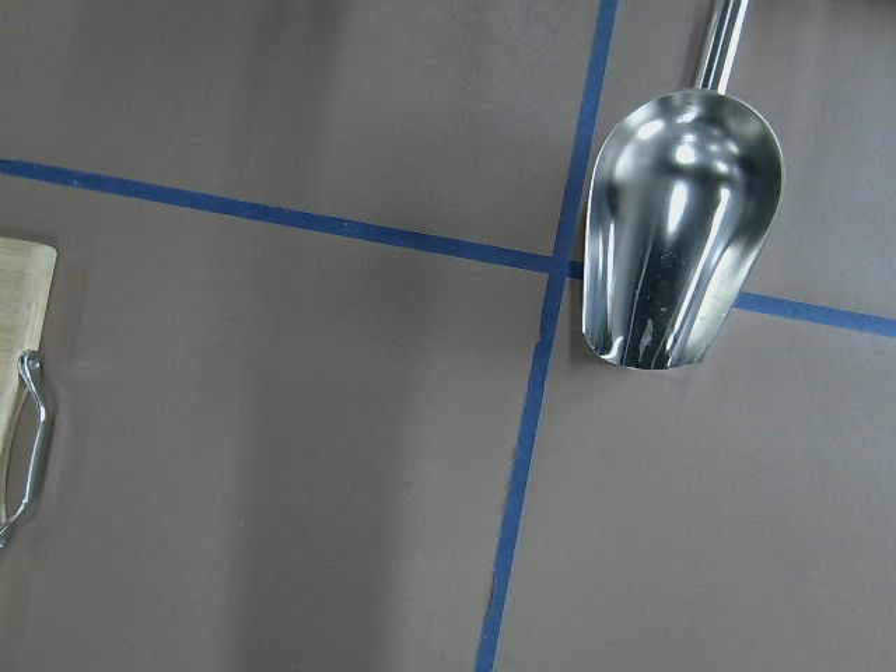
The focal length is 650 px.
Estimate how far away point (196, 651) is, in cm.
37.1
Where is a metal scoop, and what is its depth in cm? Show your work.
Position in the image: (681, 231)
Opposite edges: (592, 177), (780, 191)
Size in the image = √((780 − 592)² + (191 − 177)²) = 189 px
Real size ≈ 9.5 cm
Depth = focal length × real size / size in the image = 650 × 9.5 / 189 = 32.7 cm
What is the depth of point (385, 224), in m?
0.376
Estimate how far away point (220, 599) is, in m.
0.371
